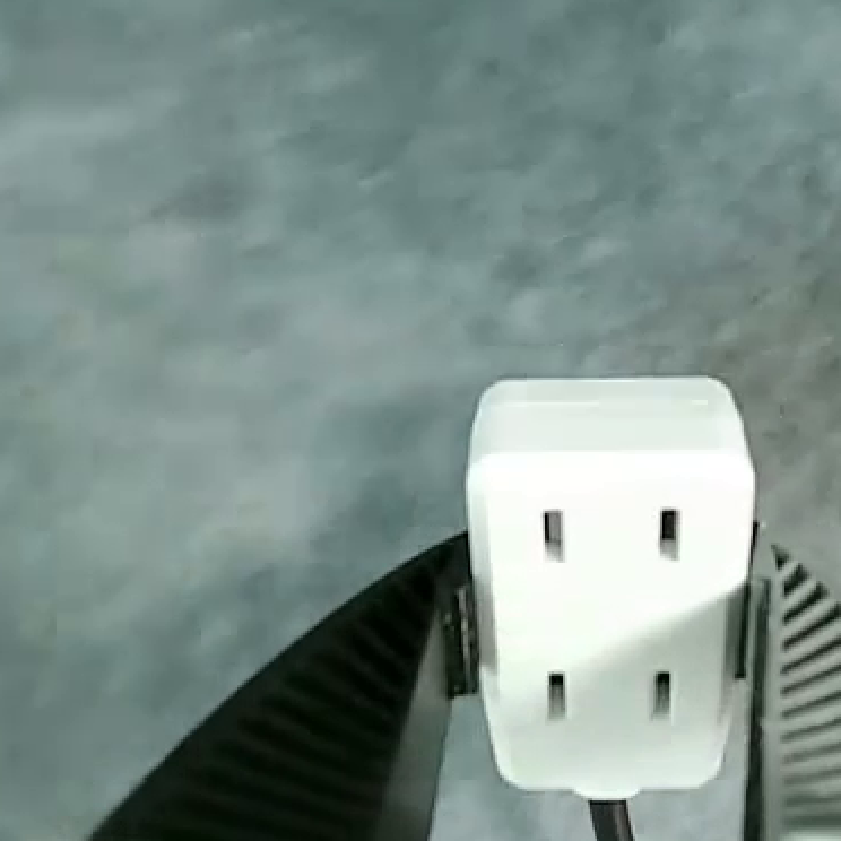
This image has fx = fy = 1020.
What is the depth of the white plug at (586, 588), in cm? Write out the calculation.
True size ≈ 3.0 cm
Opposite edges: (475, 588), (742, 588)
Apparent size = 742 − 475 = 267 px
Depth = focal length × true size / apparent size = 1020 × 3.0 / 267 = 11.5 cm
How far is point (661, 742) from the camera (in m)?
0.13
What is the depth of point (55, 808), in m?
0.17
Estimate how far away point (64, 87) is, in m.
0.12
